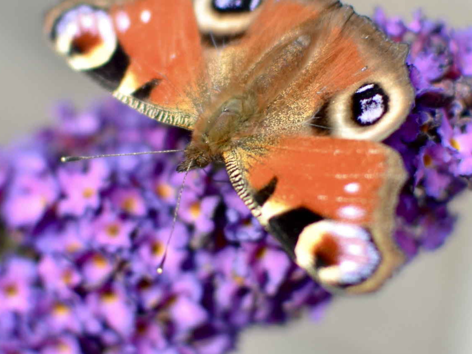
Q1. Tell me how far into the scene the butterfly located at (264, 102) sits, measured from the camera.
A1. 4 inches

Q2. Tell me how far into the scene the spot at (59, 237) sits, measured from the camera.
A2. 4 inches

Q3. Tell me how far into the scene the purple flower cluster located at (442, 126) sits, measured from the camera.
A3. 4 inches

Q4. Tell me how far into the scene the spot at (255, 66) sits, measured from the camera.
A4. 4 inches

